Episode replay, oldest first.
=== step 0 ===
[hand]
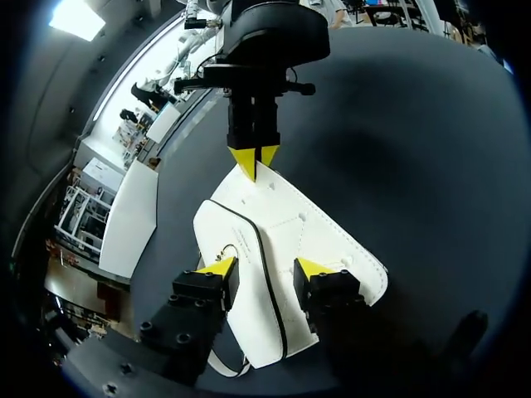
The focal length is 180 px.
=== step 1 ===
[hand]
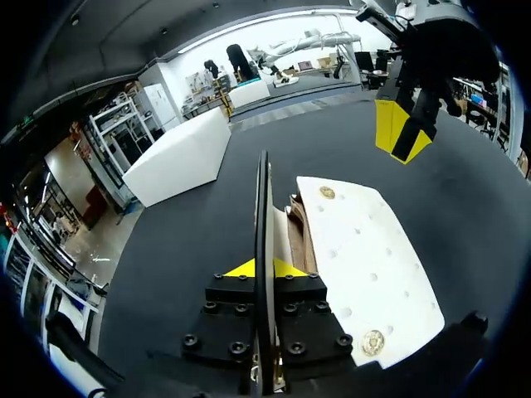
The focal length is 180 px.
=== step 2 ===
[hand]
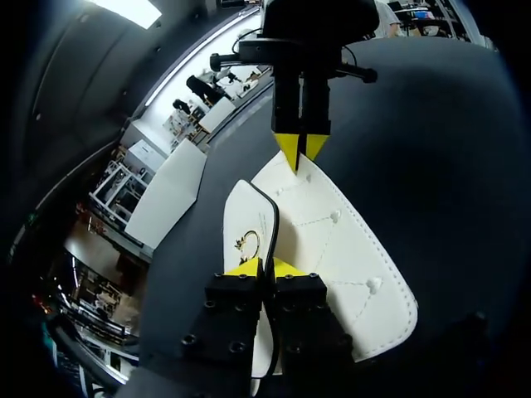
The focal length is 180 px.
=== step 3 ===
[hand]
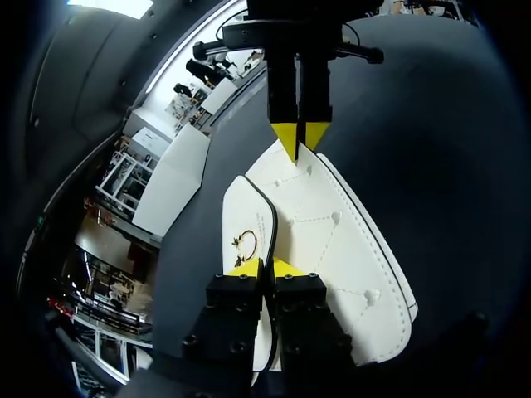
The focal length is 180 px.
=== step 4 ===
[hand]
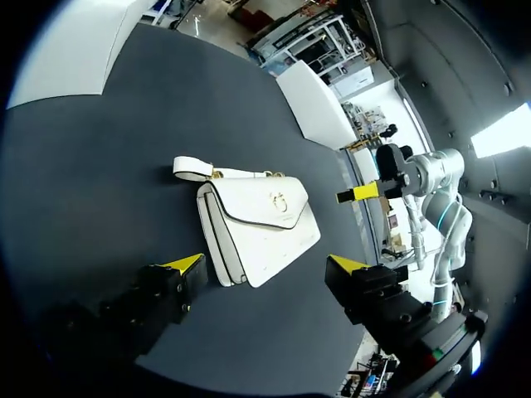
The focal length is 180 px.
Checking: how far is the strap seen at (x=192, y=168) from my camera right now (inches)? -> 7.6 in.
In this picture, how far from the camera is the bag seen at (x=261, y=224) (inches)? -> 8.8 in.
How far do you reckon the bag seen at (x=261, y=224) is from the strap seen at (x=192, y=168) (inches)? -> 4.4 in.
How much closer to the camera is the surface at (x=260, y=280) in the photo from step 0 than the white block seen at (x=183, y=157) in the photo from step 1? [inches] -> 11.5 in.
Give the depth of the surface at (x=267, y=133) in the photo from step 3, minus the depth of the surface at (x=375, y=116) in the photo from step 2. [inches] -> 6.0 in.
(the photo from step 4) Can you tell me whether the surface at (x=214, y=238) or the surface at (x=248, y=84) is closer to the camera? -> The surface at (x=214, y=238).
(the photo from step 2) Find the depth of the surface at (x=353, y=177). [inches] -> 7.0 in.
